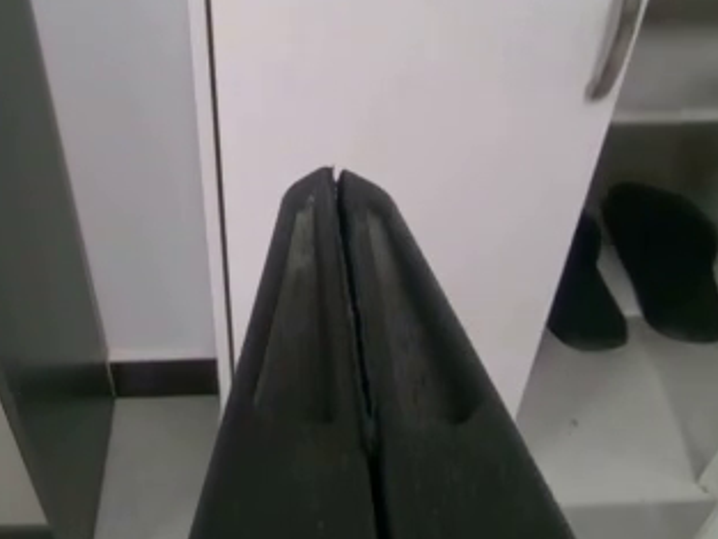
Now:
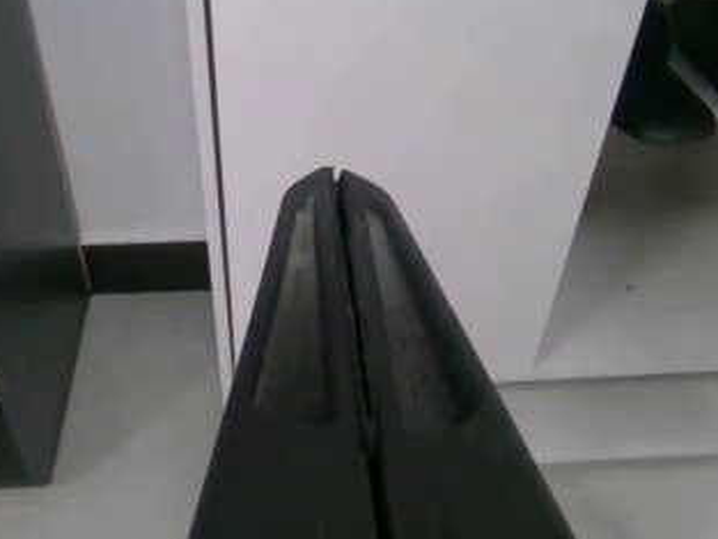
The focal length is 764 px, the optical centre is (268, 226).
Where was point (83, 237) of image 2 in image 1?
[110, 355]
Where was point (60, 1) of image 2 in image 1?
[96, 180]
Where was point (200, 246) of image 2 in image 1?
[210, 362]
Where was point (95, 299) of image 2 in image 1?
[119, 403]
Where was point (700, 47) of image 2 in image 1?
[628, 242]
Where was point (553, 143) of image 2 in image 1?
[497, 356]
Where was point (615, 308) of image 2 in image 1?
[562, 441]
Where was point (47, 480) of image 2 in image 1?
out of view
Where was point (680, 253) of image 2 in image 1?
[619, 388]
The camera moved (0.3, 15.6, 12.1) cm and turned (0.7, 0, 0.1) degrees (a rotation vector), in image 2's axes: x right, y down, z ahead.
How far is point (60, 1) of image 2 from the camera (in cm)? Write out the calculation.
Same point in image 1: (96, 180)
Lens distortion: small
With the camera's turn undone = (96, 180) rotated by (-0.7, 0, -0.1) degrees = (96, 190)
Shift in y = 190 - 1 = 189 px
Pixels from centre = 190 - 226 = -36 px
Depth = (focal length · move down - pixels from centre · move ahead) / shift = (764 · 15.6 - (-36) · 12.1) / 189 = (11918.4 - (-435.6)) / 189 = 12354 / 189 = 65.4 cm
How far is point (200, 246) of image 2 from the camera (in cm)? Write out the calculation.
Same point in image 1: (210, 362)
Lens distortion: small
With the camera's turn undone = (210, 362) rotated by (-0.7, 0, -0.1) degrees = (210, 372)
Shift in y = 372 - 246 = 126 px
Pixels from centre = 372 - 226 = 146 px
Depth = (focal length · move down - pixels from centre · move ahead) / shift = (764 · 15.6 - 146 · 12.1) / 126 = (11918.4 - 1766.6) / 126 = 10151.8 / 126 = 80.6 cm
